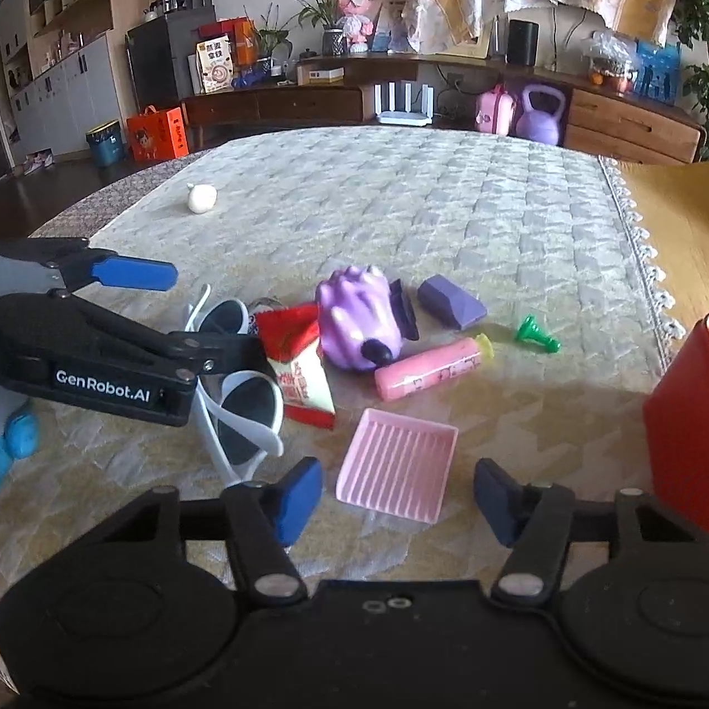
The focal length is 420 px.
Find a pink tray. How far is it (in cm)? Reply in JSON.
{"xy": [394, 470], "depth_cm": 16.9}
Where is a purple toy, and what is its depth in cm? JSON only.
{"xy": [356, 318], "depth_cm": 18.1}
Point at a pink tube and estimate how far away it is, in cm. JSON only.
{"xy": [431, 369], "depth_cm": 19.5}
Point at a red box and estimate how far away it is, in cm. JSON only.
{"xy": [698, 429], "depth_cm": 13.6}
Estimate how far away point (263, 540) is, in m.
0.067
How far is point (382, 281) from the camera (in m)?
0.191
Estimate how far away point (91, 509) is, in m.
0.149
